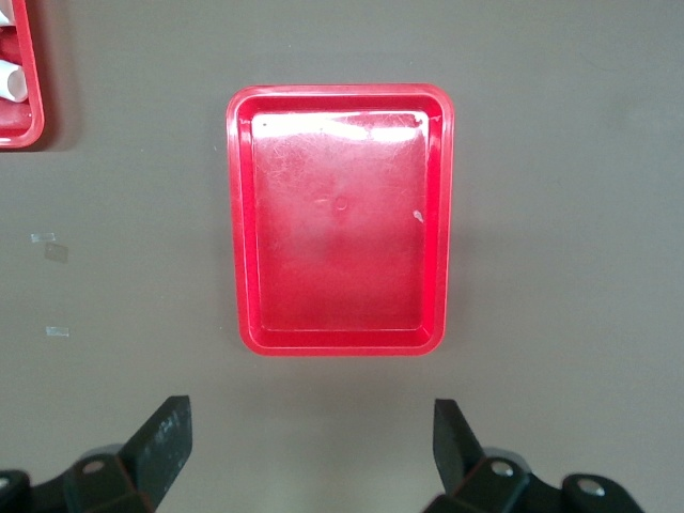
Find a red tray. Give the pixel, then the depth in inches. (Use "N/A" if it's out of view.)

x=342, y=223, 20.9 inches

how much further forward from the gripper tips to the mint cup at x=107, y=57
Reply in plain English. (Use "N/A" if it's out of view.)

N/A

